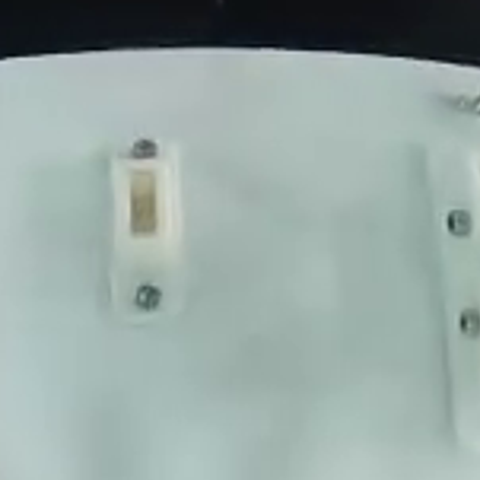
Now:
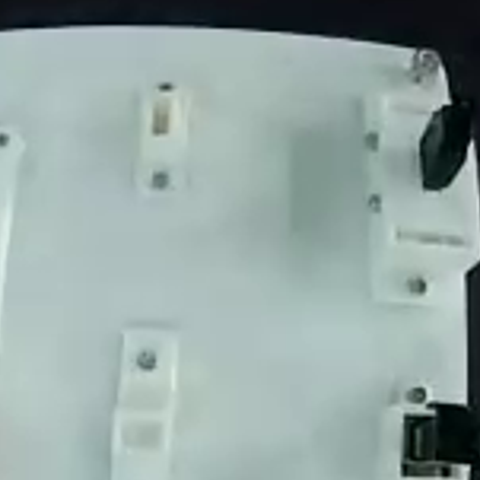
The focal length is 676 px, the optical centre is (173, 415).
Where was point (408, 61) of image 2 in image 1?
[476, 88]
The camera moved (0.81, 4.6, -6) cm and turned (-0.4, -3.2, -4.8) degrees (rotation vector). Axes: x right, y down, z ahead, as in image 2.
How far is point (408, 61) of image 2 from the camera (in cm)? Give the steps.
Same point in image 1: (476, 88)
Lens distortion: too large to triangulate
Depth ≈ 19.5 cm
